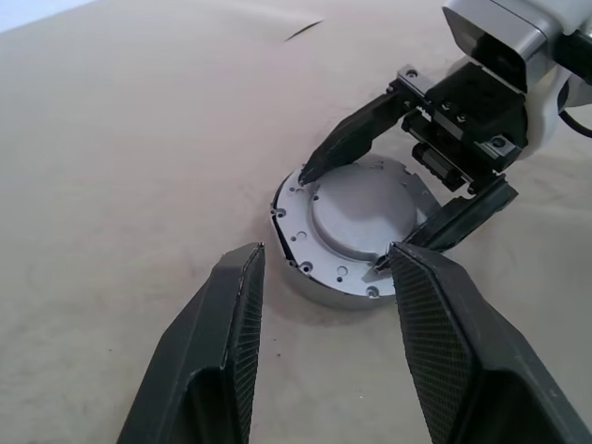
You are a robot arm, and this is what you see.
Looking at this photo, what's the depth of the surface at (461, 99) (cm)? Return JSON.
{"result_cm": 17.8}

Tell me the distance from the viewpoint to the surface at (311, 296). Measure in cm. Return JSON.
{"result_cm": 20.4}

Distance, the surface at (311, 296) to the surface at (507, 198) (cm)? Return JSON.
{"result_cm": 11.0}

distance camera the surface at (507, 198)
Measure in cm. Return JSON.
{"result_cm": 17.6}

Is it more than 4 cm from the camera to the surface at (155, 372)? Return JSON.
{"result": true}

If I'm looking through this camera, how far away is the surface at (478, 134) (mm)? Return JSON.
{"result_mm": 169}

